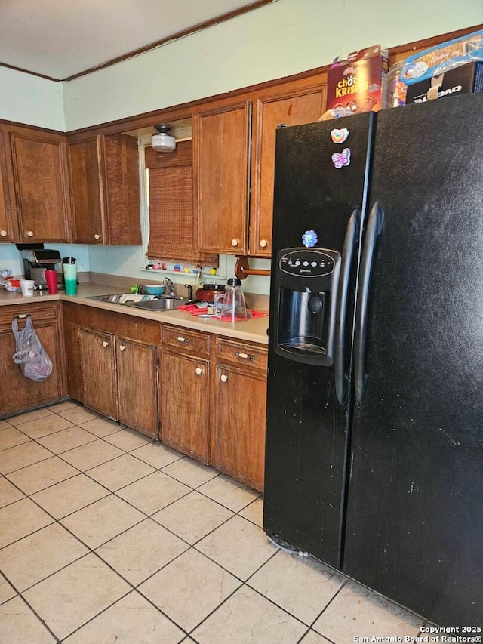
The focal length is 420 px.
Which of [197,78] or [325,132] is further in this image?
[197,78]

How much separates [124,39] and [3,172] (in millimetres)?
1388

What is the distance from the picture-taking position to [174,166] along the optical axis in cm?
318

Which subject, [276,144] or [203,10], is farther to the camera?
[203,10]

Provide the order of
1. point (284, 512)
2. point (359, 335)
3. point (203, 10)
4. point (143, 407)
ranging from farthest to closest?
1. point (143, 407)
2. point (203, 10)
3. point (284, 512)
4. point (359, 335)

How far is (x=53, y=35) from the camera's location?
2.70 m

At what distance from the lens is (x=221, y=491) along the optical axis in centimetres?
235

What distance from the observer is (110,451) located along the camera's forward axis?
109 inches

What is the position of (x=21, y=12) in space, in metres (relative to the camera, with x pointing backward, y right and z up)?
(-2.41, -1.27, 1.78)

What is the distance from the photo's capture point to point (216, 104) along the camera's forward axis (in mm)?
2475

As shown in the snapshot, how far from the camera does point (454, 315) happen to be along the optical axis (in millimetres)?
1299

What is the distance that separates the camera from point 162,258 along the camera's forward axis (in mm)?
3410

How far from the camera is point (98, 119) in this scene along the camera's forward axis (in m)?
3.32

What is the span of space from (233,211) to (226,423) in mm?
1221

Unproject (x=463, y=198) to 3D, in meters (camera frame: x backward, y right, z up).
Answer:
(-1.24, 0.66, 0.37)

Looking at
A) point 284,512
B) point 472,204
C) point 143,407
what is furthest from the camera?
point 143,407

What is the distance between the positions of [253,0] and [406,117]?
1480 mm

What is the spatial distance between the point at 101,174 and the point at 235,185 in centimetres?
144

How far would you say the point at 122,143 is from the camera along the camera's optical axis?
332 centimetres

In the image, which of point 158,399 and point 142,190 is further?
point 142,190

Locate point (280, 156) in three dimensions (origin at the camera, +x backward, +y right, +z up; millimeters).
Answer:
(-1647, 153, 650)

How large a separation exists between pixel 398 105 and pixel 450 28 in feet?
1.82

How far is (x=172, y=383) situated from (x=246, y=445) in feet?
2.08
